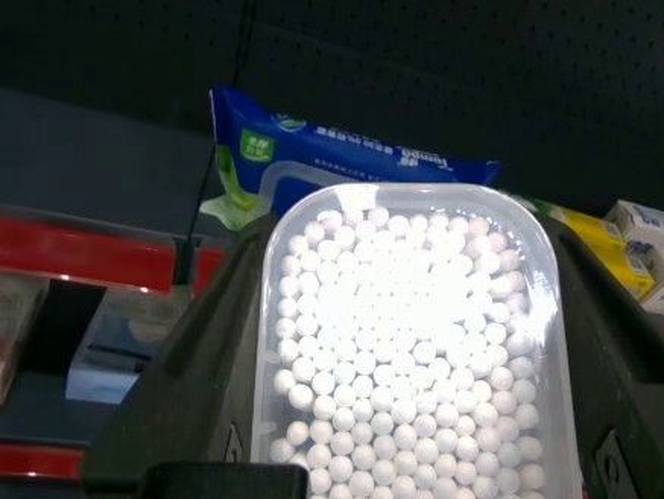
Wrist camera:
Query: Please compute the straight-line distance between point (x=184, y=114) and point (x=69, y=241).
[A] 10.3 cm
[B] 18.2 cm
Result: [B]
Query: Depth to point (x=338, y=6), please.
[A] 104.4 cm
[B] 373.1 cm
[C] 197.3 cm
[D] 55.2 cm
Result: [D]
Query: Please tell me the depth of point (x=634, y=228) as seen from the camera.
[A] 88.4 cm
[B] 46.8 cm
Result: [B]
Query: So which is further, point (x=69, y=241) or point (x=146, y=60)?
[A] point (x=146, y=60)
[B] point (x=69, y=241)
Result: [A]
